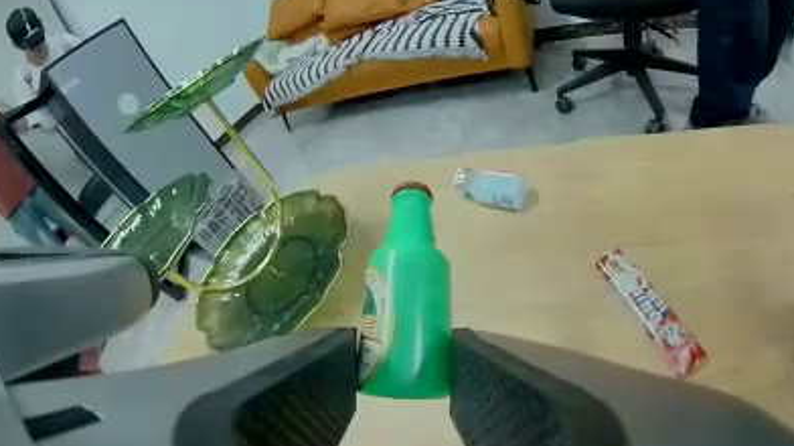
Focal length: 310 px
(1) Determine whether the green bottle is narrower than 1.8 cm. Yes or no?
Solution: no
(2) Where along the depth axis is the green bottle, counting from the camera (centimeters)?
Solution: 9.4 cm
